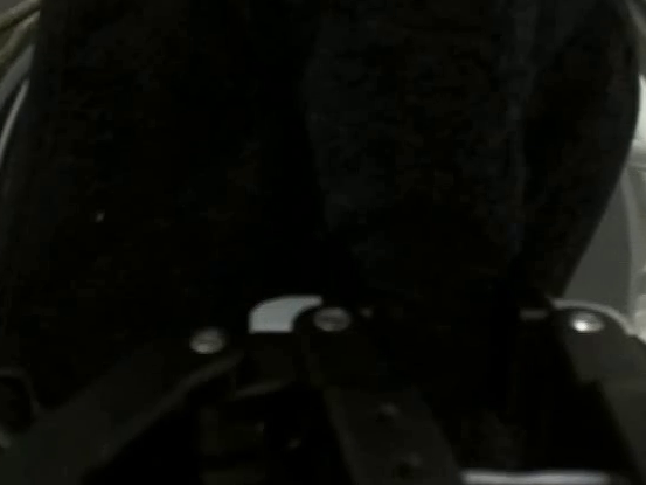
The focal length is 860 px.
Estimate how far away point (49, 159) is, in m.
0.148
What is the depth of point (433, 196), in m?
0.144
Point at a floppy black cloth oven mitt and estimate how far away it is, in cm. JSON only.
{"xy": [325, 120], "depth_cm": 14.4}
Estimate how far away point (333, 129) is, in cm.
14.4
